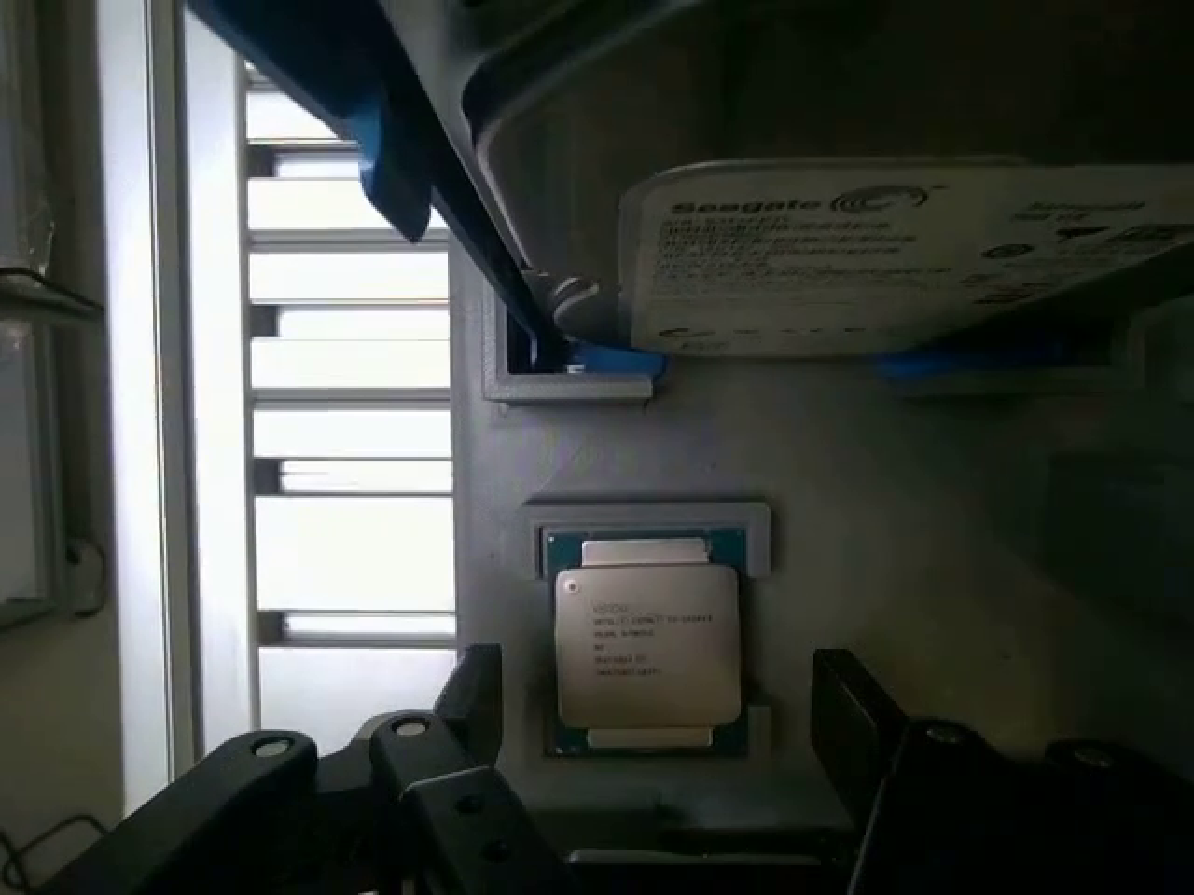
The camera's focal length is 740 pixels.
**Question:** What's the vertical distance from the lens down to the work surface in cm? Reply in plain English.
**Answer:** The lens's height over the work surface is 18.2 centimeters.

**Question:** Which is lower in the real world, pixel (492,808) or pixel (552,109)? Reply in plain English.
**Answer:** Of pixel (492,808) and pixel (552,109), pixel (492,808) is lower.

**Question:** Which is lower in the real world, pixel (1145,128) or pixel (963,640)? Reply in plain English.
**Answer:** The one that's lower is pixel (963,640).

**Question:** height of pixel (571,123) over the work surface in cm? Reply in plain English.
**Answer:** Relative to the work surface, the height of pixel (571,123) is 13.3 centimeters.

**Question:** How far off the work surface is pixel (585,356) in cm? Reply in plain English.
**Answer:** Relative to the work surface, the height of pixel (585,356) is 1.7 centimeters.

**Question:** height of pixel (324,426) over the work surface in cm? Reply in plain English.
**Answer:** Measured up from the work surface, pixel (324,426) is at 0.0 centimeters.

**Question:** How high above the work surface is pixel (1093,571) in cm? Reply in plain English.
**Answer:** Pixel (1093,571) is 1.5 centimeters above the work surface.

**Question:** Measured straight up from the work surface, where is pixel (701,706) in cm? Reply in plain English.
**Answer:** Pixel (701,706) is 1.7 centimeters above the work surface.

